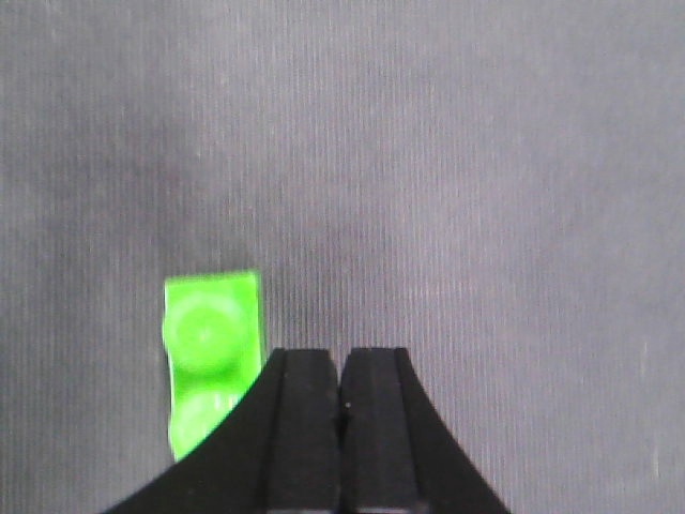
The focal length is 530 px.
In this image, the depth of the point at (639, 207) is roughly 9.2 inches.
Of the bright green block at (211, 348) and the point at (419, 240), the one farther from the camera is the point at (419, 240).
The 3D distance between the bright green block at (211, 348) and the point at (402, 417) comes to 3.9 inches.
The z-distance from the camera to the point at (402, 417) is 3.2 inches.
